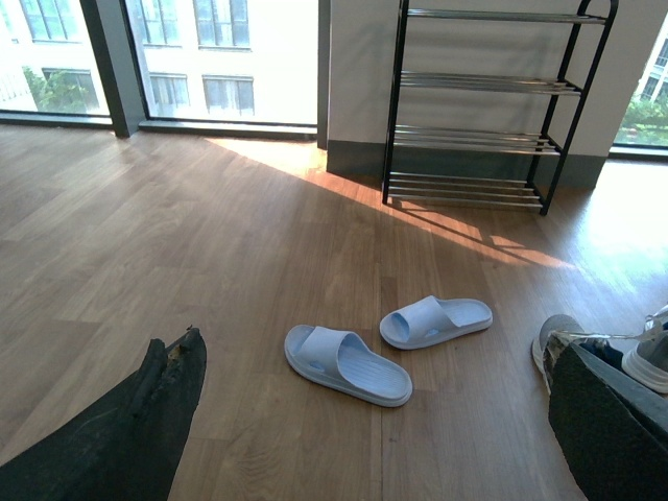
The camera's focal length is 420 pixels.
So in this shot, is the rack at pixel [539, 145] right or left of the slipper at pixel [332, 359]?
right
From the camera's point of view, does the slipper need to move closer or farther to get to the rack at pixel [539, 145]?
farther
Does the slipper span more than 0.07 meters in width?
Yes
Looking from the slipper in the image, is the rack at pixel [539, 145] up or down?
up
